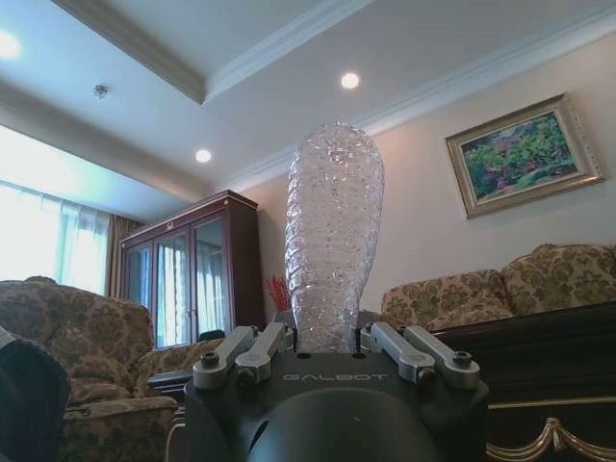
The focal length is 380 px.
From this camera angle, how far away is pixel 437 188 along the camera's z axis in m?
2.784

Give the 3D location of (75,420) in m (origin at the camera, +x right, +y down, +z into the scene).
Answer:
(-0.620, 0.505, 1.018)

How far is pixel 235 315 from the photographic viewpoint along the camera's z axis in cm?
299.5

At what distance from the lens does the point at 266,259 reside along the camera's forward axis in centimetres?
347.6

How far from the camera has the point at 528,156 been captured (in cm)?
248.7

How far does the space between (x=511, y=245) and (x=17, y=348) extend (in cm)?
254.6

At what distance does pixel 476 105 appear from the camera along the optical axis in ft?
9.126

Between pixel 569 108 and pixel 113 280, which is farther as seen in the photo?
pixel 113 280

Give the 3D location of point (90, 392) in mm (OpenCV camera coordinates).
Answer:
(-812, 603, 1431)

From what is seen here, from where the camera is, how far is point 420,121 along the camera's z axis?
299.5cm

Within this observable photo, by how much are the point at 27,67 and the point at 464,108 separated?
119.43 inches

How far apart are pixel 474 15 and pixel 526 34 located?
501mm

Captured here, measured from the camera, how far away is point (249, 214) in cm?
353.6

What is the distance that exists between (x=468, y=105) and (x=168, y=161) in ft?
8.712

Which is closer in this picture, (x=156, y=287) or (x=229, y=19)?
(x=229, y=19)

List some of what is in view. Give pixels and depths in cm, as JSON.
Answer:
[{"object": "framed painting", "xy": [525, 153], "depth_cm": 250.6}]

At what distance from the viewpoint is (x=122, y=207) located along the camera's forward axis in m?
3.934

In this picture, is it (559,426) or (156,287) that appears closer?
(559,426)
